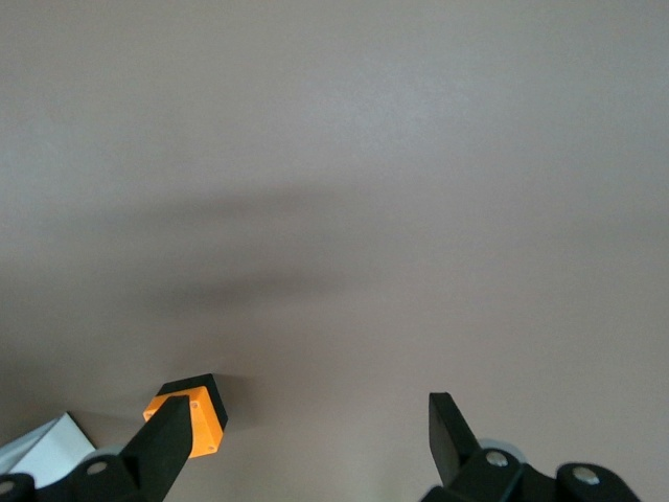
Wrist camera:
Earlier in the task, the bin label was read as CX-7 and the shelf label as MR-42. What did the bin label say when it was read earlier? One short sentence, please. The bin label was read as CX-7.
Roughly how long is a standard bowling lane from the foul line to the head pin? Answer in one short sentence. It's 60 feet, or about 18.3 metres, from the foul line to the head pin.
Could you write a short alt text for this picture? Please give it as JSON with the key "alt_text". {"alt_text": "Two black gripper fingers over a plain greyish surface, with an orange and black object and a white object at the lower left."}
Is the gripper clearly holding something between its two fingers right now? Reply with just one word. No
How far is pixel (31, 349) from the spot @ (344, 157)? 0.484 meters
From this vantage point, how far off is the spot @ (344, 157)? 0.481 meters
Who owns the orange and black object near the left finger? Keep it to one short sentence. I can't tell from the photo who owns it.
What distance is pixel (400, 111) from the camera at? 0.470 meters
